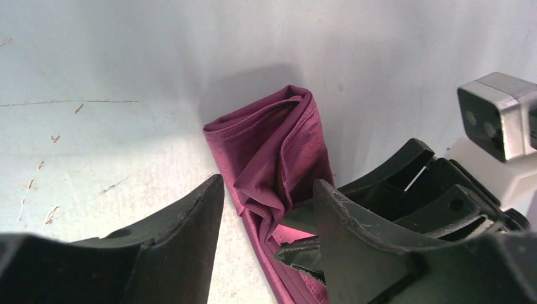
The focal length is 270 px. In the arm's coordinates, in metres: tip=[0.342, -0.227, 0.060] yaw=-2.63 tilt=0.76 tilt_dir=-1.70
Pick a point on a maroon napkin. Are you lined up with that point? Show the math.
Maroon napkin: pixel (265, 142)
Spot straight below the gripper: (255, 177)
Error right in the picture ≈ 0.013 m
Error up in the picture ≈ 0.017 m
Picture right, in the arm's axes = (cos(yaw), sin(yaw)) = (cos(-2.63), sin(-2.63)) = (-0.872, -0.490)
Picture up, in the arm's axes = (-sin(yaw), cos(yaw)) = (0.490, -0.872)
Move = error right × picture right + error up × picture up = 0.013 × (-0.872, -0.490) + 0.017 × (0.490, -0.872) = (-0.003, -0.021) m
Target = tip + move = (0.342, -0.227) + (-0.003, -0.021) = (0.339, -0.248) m
Length of the move = √((-0.003)² + (-0.021)²) = 0.021 m
Lined up (within 0.02 m)? 0.021 ≥ 0.02, so no
